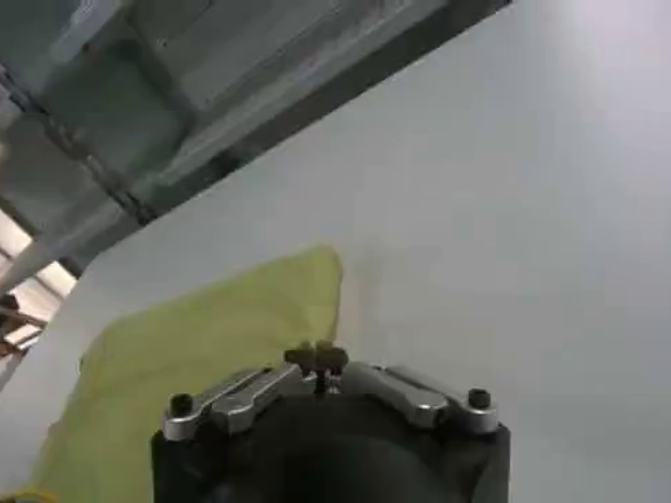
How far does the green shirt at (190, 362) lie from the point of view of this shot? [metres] Around 0.316 metres
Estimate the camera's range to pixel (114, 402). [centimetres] Around 32.2 centimetres
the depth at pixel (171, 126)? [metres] Around 1.289 metres
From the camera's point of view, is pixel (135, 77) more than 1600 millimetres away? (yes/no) No
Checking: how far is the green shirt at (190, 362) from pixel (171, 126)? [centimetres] Around 113.2 centimetres
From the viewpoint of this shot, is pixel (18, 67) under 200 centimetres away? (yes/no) Yes
